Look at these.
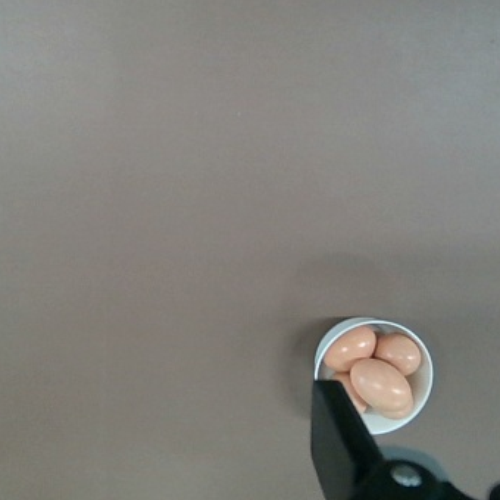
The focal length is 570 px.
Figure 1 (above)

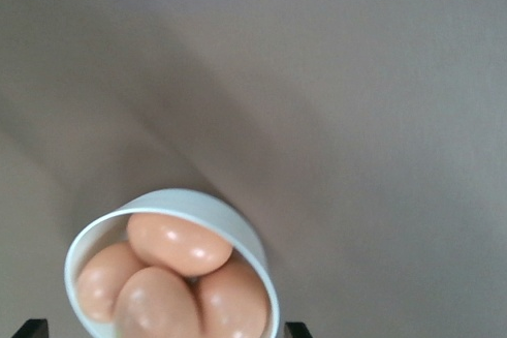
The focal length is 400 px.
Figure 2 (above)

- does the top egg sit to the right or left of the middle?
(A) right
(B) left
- (B) left
